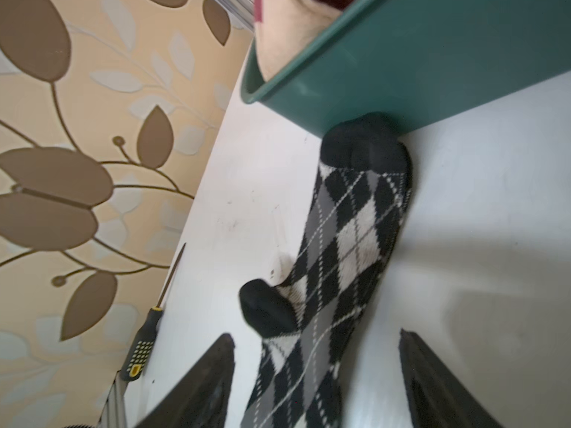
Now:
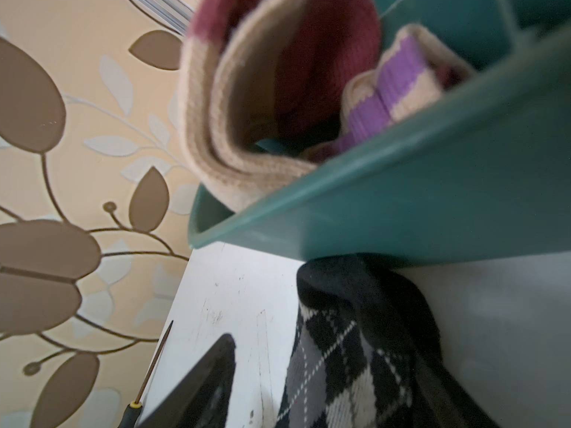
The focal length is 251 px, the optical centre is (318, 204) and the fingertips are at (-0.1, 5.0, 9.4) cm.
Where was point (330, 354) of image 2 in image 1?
[341, 202]
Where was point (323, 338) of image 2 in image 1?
[337, 191]
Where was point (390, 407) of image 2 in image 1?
[386, 210]
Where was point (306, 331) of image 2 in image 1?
[324, 187]
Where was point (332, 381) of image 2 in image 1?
[341, 219]
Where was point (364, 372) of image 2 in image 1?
[367, 203]
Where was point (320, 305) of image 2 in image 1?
[338, 164]
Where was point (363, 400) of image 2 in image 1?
[365, 219]
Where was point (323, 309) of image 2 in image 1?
[340, 167]
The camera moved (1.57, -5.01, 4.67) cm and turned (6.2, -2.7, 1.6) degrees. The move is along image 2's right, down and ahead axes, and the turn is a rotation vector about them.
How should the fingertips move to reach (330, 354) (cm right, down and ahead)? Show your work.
Same point in image 1: (341, 202)
Lens distortion: small
With the camera's turn undone = (341, 202) rotated by (-6.2, 2.7, -1.6) degrees = (353, 228)
Parallax in y = 228 - 354 = -126 px
Pixels from centre = 228 - 204 = 24 px
Depth = (focal length × move down - pixels from centre × move ahead) / parallax = (251 × (-5.01) - 24 × 4.67) / (-126) = (-1257.51 - 112.08) / (-126) = -1369.59 / (-126) = 10.9 cm
Right of the camera ≈ 0.5 cm
Down from the camera ≈ 6.1 cm
From the fingertips = (right, down, depth) - fingertips = (0.5, 6.1, 10.9) - (-0.1, 5.0, 9.4) = (0.6, 1.1, 1.5) cm
Between the fingers? maybe
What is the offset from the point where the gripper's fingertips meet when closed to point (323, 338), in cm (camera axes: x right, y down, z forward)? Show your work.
Same point in image 1: (337, 191)
Lens distortion: small
With the camera's turn undone = (337, 191) rotated by (-6.2, 2.7, -1.6) degrees = (349, 217)
Parallax in y = 217 - 338 = -121 px
Pixels from centre = 217 - 204 = 13 px
Depth = (focal length × move down - pixels from centre × move ahead) / parallax = (251 × (-5.01) - 13 × 4.67) / (-121) = (-1257.51 - 60.71) / (-121) = -1318.22 / (-121) = 10.9 cm
Right of the camera ≈ 0.2 cm
Down from the camera ≈ 5.5 cm
From the fingertips = (right, down, depth) - fingertips = (0.2, 5.5, 10.9) - (-0.1, 5.0, 9.4) = (0.3, 0.5, 1.5) cm
Between the fingers? maybe
